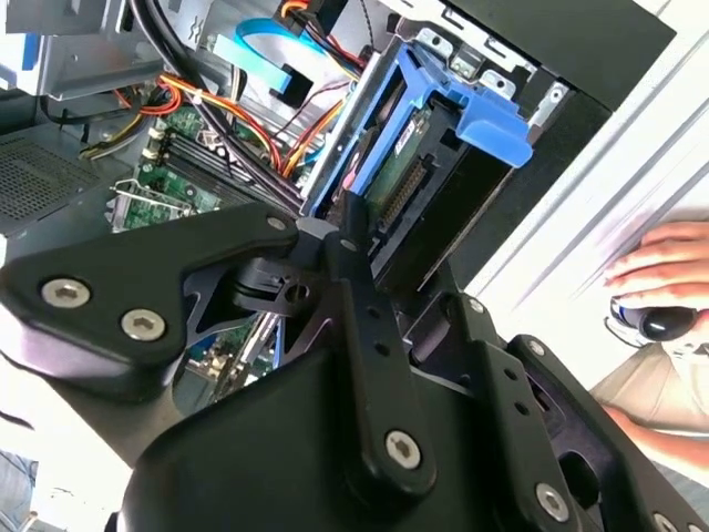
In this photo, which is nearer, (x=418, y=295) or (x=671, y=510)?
(x=671, y=510)

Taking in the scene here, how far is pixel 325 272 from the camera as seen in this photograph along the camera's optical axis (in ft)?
0.348

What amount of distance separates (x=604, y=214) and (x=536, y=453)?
37.6 centimetres

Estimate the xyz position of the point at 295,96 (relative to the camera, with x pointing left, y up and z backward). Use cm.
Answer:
(2.4, 7.0, -18.3)

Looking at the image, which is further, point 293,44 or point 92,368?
point 293,44

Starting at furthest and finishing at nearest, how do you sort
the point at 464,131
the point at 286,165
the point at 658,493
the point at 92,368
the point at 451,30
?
the point at 286,165 → the point at 451,30 → the point at 464,131 → the point at 658,493 → the point at 92,368

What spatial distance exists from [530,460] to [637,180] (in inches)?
15.00

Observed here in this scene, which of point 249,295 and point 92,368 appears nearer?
point 92,368

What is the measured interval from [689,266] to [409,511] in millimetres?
394

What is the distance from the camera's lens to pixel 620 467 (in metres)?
0.086

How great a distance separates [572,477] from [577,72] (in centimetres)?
16.2

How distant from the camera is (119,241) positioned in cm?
8.0

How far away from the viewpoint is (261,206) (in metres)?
0.112

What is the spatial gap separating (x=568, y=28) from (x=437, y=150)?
0.106m

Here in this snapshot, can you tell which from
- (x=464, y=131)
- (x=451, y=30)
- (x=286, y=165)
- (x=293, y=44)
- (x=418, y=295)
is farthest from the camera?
(x=293, y=44)

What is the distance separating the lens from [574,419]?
0.324 ft

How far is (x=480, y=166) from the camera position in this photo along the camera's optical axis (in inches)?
4.70

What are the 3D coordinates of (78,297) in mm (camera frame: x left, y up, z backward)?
(42, -5, -66)

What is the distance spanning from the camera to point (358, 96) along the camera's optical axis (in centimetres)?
22.0

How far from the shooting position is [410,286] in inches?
5.34

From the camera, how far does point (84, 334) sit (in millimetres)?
61

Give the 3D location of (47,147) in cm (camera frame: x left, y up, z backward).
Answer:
(26.5, 10.0, -37.6)

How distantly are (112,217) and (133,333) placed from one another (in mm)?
395
